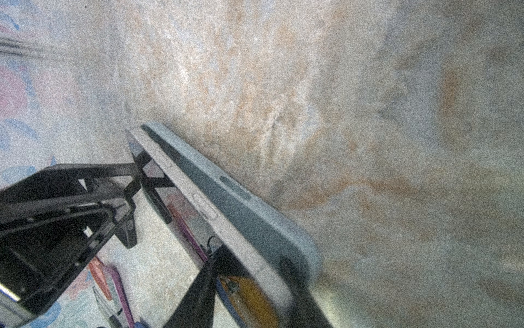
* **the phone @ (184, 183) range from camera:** 10 centimeters
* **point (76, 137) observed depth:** 33 centimeters
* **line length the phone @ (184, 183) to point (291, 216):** 6 centimeters
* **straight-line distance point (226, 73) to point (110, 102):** 17 centimeters
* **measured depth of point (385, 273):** 7 centimeters
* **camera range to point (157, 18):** 12 centimeters
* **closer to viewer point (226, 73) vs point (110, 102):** point (226, 73)
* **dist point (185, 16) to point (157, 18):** 3 centimeters
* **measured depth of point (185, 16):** 11 centimeters
